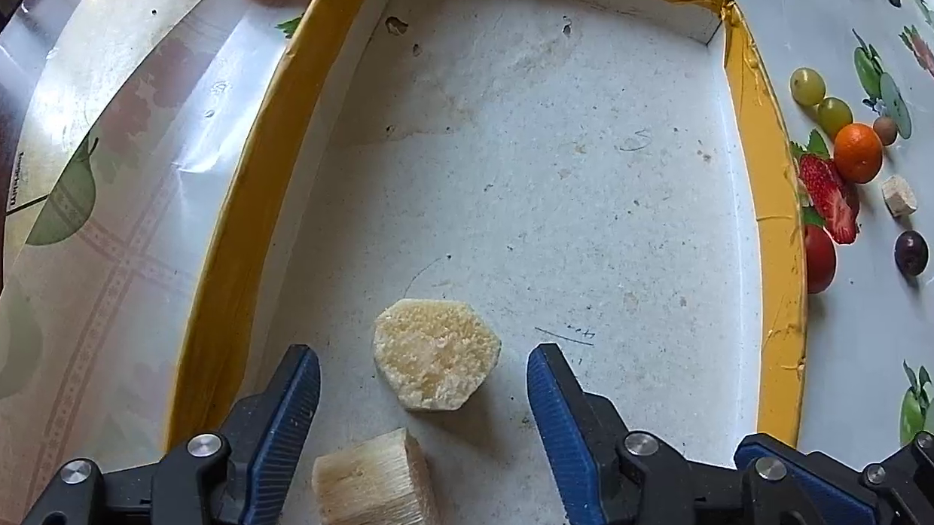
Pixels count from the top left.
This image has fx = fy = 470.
**Question:** narrower than 1.8 cm, the pale round slice at column 434, row 350? Write 1 for yes and 0 for no.
**Answer:** 0

**Question:** Using depth, how far is the pale round slice at column 434, row 350 from the small red fruit at column 819, row 248? A rough figure will do.
**Answer:** 18 cm

**Question:** hey which is further back, the pale sugarcane slice at column 371, row 489 or the small red fruit at column 819, row 248
**Answer:** the small red fruit

